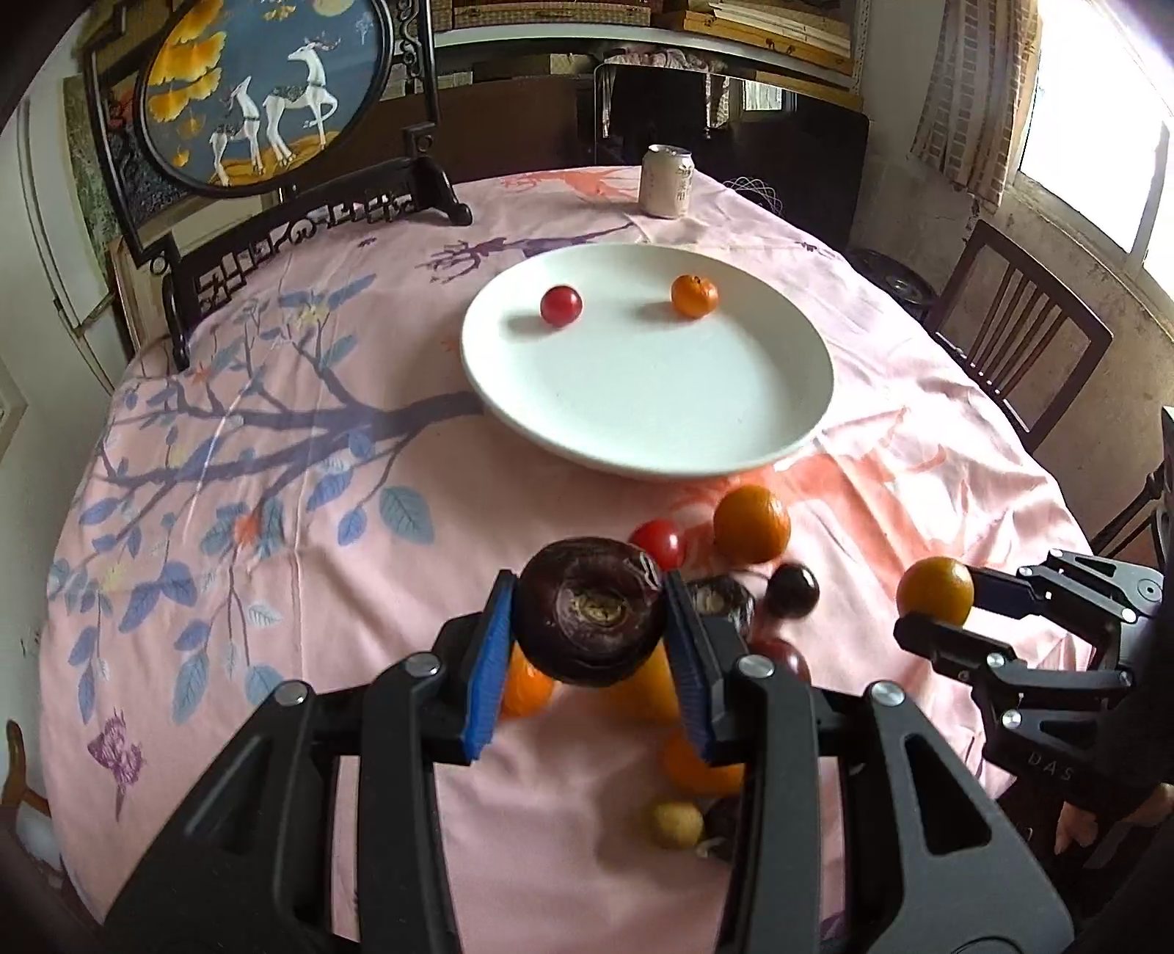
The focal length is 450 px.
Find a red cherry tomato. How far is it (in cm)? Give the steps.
Pixel: (658, 538)
Opposite edges: (642, 525), (684, 559)
Size in the image = √((684 - 642)² + (559 - 525)²) = 54 px
Real size ≈ 2.6 cm
Distance = focal length × real size / size in the image = 450 × 2.6 / 54 = 21.7 cm
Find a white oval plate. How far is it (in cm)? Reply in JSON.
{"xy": [637, 389], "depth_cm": 28.9}
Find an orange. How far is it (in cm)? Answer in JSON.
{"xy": [752, 521], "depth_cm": 19.8}
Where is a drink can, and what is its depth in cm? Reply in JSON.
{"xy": [666, 173], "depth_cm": 45.4}
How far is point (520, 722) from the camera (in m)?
0.169
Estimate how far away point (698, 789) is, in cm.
13.7
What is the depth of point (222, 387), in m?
0.300
